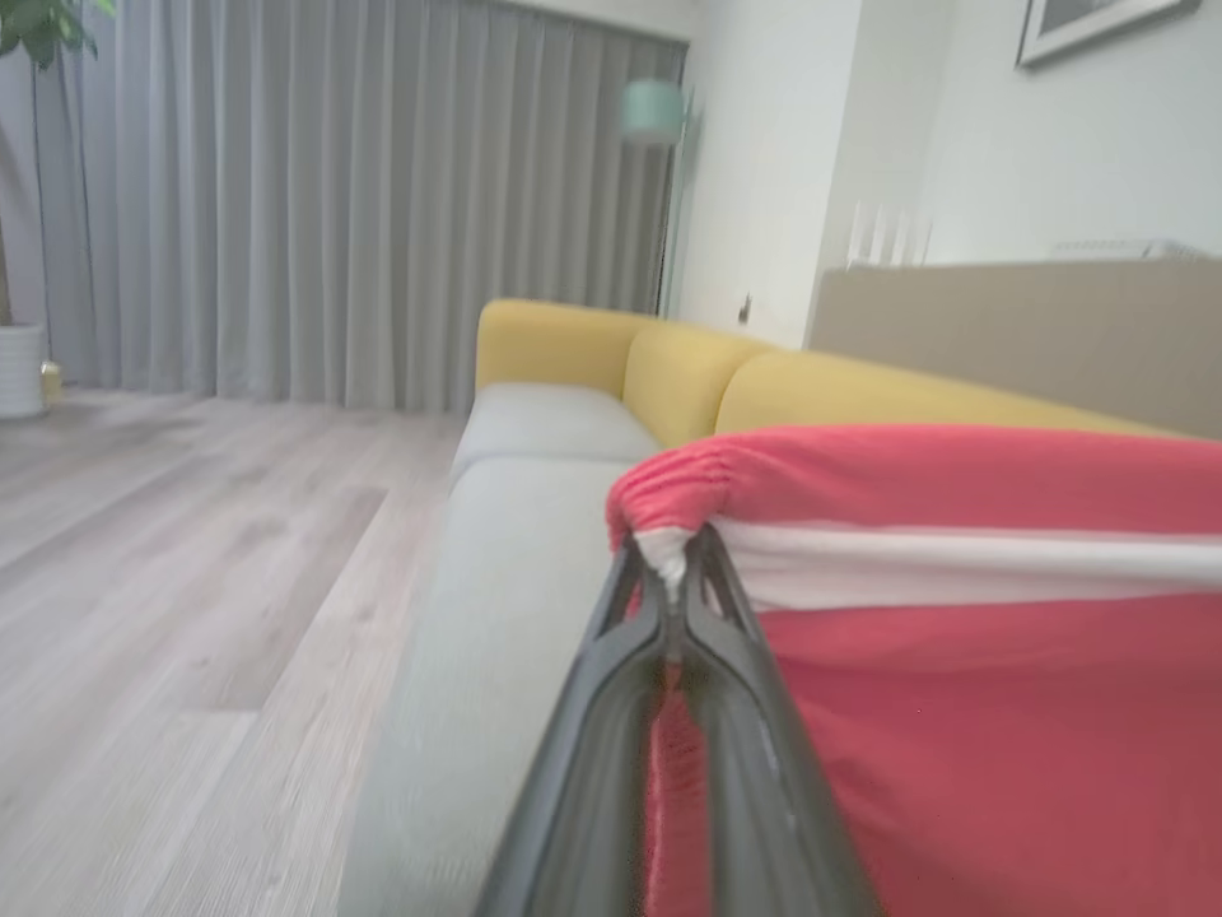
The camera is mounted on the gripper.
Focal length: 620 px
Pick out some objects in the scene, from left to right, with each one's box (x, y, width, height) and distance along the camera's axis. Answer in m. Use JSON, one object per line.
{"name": "gray curtain", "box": [37, 0, 647, 411], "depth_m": 3.098}
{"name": "yellow and gray sofa", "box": [340, 301, 820, 616], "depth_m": 2.322}
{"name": "teal floor lamp", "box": [622, 80, 68, 238], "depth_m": 2.790}

